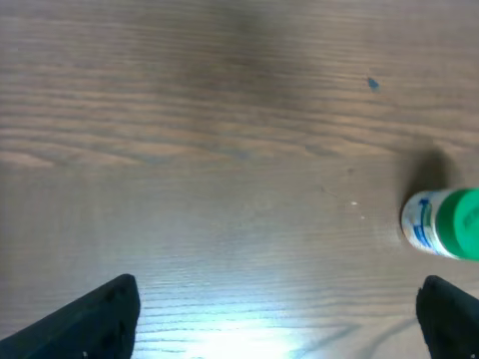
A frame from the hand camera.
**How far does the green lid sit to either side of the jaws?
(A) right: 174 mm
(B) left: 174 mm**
(A)

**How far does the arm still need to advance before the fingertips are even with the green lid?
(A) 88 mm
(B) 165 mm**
(B)

